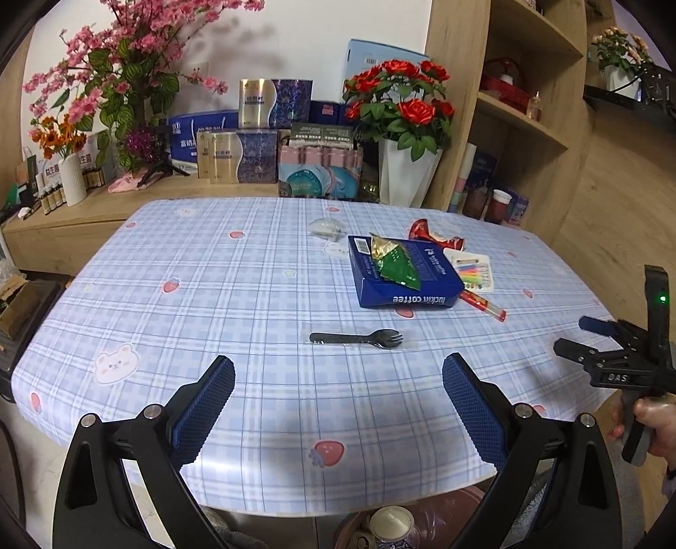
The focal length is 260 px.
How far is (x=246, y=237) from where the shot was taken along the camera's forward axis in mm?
436

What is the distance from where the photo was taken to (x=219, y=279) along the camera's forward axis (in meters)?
0.34

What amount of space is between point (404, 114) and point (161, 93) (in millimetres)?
821

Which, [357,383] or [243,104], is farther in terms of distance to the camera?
[243,104]

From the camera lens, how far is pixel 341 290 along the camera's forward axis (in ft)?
1.17

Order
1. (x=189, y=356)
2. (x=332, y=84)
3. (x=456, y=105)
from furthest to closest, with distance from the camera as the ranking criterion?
(x=332, y=84) → (x=456, y=105) → (x=189, y=356)

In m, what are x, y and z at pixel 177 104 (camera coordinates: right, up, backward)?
(-0.600, 0.642, -0.703)

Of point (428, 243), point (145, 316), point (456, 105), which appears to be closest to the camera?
point (145, 316)

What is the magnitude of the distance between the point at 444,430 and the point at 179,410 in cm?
23.6

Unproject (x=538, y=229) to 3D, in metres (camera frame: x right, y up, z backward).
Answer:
(0.706, 0.164, -0.728)

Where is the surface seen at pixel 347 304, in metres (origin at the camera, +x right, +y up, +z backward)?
(0.012, -0.039, -0.336)

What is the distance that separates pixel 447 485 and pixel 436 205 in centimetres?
67.2

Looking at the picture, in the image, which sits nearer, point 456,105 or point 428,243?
point 428,243

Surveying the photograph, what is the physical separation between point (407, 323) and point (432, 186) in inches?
20.73

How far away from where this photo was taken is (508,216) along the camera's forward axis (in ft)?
2.63

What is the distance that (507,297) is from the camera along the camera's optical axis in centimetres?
40.1

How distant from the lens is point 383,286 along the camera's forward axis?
0.31 meters

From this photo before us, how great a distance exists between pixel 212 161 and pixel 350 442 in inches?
31.56

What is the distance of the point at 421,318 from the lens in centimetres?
33.3

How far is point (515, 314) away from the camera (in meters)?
0.36

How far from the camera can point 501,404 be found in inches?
2.68

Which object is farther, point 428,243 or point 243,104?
point 243,104

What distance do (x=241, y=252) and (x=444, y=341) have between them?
1.060 feet
